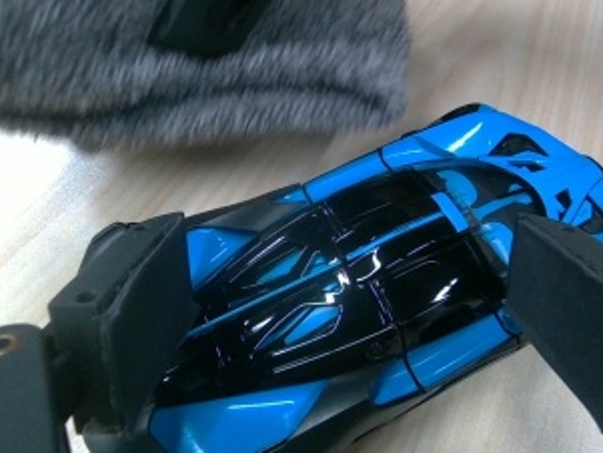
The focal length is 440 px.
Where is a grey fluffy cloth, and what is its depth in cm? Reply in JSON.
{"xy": [19, 53], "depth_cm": 9.7}
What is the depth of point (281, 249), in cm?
10.6
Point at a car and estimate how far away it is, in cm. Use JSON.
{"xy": [349, 267], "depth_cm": 10.2}
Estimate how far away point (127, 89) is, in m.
0.12
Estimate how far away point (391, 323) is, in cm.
9.8
